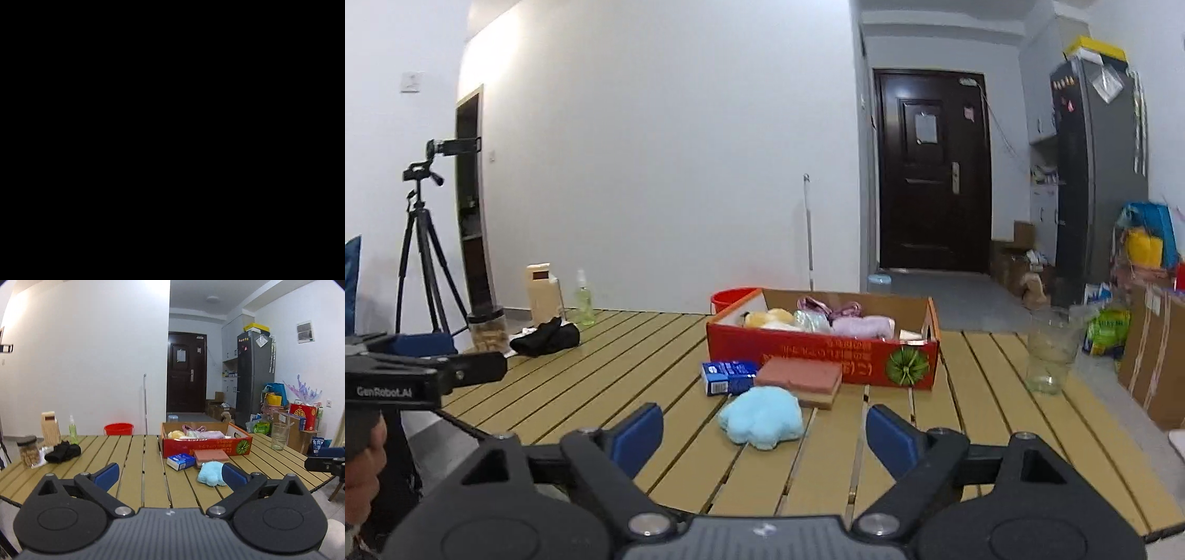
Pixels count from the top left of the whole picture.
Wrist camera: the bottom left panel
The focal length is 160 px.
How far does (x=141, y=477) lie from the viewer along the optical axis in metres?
0.418

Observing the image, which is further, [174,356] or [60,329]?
[174,356]

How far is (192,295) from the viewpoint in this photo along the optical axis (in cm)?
263.0

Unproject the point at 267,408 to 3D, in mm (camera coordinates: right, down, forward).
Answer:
(1539, -249, 2236)

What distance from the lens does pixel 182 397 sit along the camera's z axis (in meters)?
4.202

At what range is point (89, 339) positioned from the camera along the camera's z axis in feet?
5.105

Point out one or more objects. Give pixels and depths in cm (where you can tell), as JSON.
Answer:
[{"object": "pink sponge block", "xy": [211, 455], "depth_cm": 48.2}, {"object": "carton", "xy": [50, 428], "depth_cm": 54.3}, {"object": "spray bottle", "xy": [73, 431], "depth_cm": 60.9}, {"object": "drinking glass", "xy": [279, 436]}, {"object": "blue tissue pack", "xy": [181, 461], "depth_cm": 46.1}, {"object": "light-blue paw-shaped plush", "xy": [210, 474], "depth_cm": 38.0}]

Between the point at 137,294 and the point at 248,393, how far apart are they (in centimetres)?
229.5

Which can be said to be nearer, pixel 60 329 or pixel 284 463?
pixel 284 463

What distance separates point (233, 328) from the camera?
3.152 metres

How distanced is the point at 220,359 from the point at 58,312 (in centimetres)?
390.9

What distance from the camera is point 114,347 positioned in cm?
162.4

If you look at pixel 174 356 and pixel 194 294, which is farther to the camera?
pixel 174 356

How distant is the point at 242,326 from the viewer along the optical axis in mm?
2758

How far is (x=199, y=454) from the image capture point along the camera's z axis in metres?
0.494

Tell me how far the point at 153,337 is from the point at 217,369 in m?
2.884

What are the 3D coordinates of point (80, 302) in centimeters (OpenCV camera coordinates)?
(-118.3, -158.7, 138.6)

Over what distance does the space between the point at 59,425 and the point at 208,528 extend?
2279 mm
